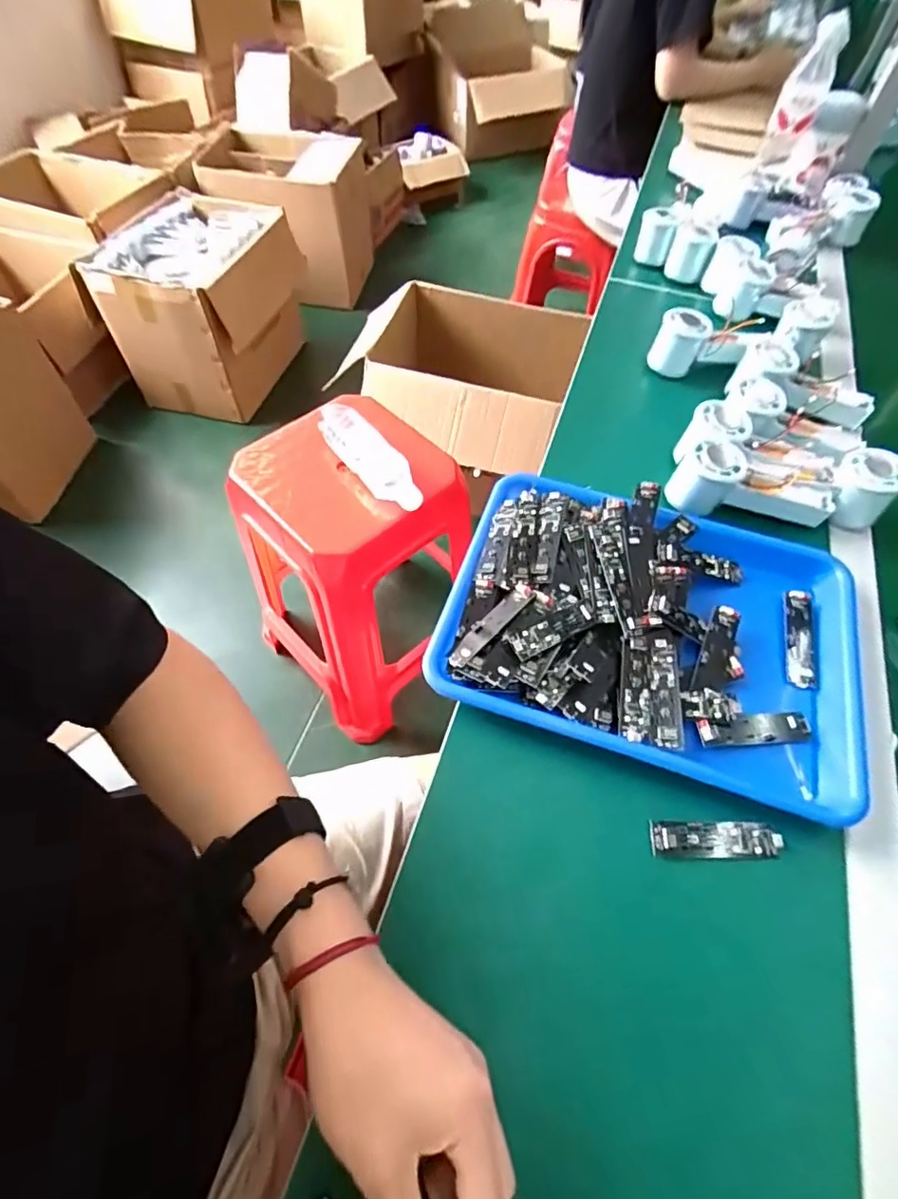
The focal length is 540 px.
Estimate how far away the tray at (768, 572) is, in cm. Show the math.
Edge pixels: (430, 636), (870, 783)
True size ~ 39.6 cm
Apparent size = sqrt((870 - 430)**2 + (783 - 636)**2) = 464 px
Distance from the camera = focal length * true size / apparent size = 540 * 39.6 / 464 = 46.1 cm
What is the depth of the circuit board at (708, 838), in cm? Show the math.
Edge pixels: (649, 841), (784, 841)
True size ~ 9.6 cm
Apparent size = 784 - 649 = 135 px
Distance from the camera = focal length * true size / apparent size = 540 * 9.6 / 135 = 38.4 cm
